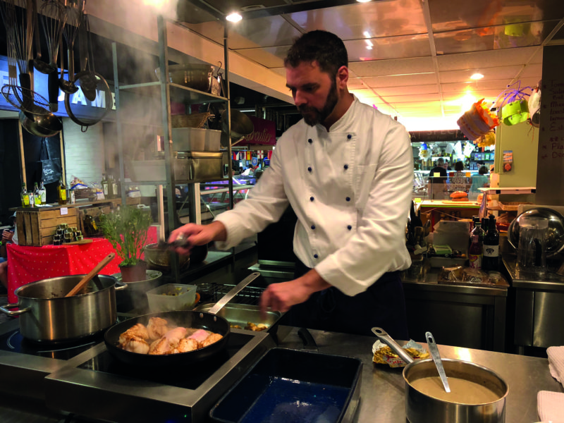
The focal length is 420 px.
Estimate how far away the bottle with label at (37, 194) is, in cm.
458.6
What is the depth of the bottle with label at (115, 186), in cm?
554.7
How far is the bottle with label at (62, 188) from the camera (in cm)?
478.9
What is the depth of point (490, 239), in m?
2.74
